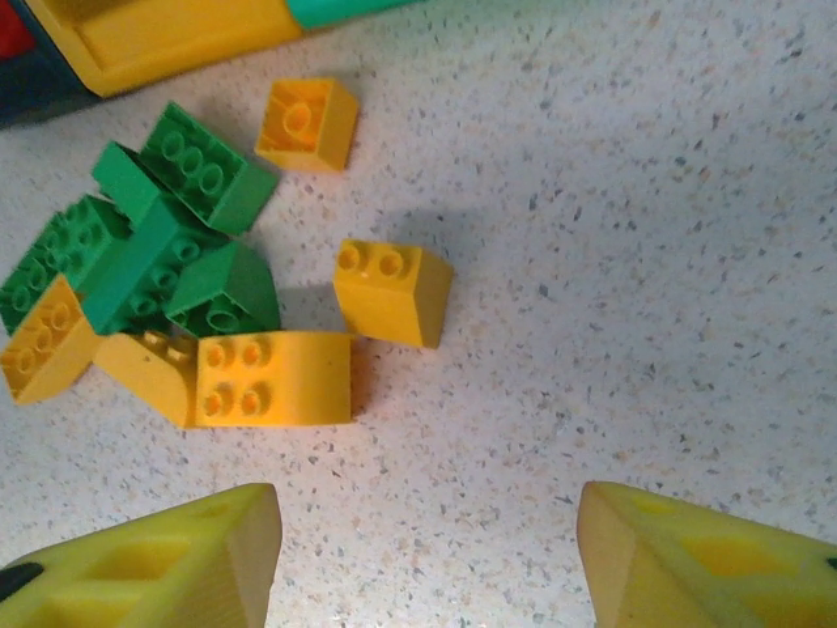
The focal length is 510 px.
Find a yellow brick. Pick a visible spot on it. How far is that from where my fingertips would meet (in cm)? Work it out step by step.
Where the fingertips would meet: at (428, 509), depth ≈ 9.3 cm
Yellow brick: at (50, 349), depth ≈ 24.7 cm
Forward = object depth − fingertip depth = 24.7 − 9.3 = 15.4 cm
Right of the fingertips ≈ -18.2 cm
Down from the fingertips ≈ -2.0 cm
Distance = √(forward² + right² + down²) = √(15.4² + (-18.2)² + (-2.0)²) = 23.9 cm
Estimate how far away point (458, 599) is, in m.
0.17
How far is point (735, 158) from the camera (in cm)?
15.6
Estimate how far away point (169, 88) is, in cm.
26.9
